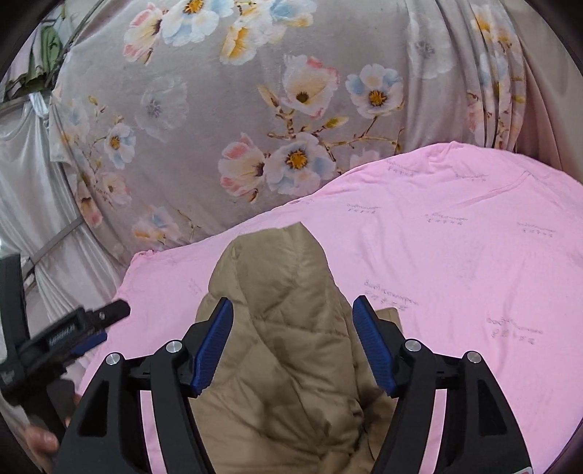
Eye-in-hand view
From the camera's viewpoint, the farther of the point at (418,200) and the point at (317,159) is the point at (317,159).
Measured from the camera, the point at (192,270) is 70.6 cm away.
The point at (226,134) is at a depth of 58.7 cm.
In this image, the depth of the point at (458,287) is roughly 27.1 cm.
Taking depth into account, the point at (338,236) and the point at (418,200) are 22.5 cm apart.
